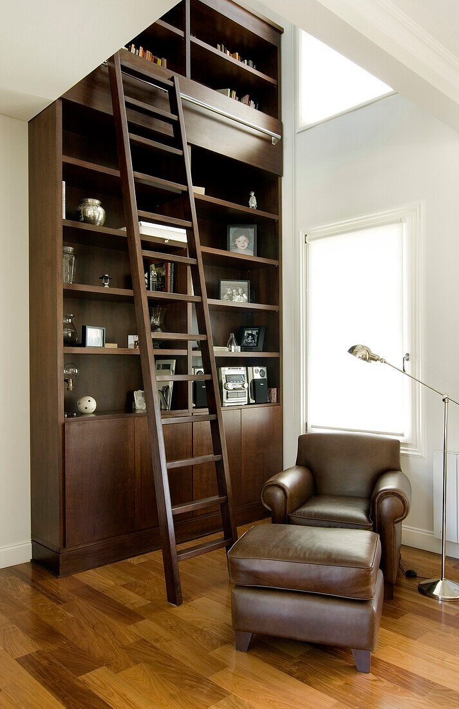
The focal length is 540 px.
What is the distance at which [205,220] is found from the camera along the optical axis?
4414mm

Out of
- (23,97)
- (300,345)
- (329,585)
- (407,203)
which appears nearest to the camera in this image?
(329,585)

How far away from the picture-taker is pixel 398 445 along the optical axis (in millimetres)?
3373

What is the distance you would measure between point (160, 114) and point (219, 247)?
4.48ft

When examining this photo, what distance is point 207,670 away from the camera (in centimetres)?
215

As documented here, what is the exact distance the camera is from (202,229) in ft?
14.4

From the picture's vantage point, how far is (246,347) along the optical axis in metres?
4.41

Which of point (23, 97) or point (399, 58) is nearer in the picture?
point (399, 58)

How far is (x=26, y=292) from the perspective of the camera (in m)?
3.38

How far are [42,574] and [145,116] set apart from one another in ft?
9.33

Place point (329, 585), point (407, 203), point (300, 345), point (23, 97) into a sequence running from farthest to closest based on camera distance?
point (300, 345), point (407, 203), point (23, 97), point (329, 585)

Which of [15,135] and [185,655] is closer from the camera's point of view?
[185,655]

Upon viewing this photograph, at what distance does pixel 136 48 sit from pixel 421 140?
2052 millimetres

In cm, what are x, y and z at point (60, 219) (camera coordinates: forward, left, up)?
(310, 96, 77)

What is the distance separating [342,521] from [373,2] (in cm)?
242

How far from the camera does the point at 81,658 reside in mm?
2244

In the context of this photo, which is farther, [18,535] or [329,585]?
[18,535]

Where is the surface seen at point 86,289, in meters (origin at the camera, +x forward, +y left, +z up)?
(3.21, 0.84, 0.39)

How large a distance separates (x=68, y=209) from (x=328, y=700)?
3.11 metres

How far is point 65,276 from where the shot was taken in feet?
10.8

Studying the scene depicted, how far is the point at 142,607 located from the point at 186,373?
5.21ft

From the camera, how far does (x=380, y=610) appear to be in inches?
89.8

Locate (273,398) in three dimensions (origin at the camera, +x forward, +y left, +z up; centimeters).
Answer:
(440, -36, -35)
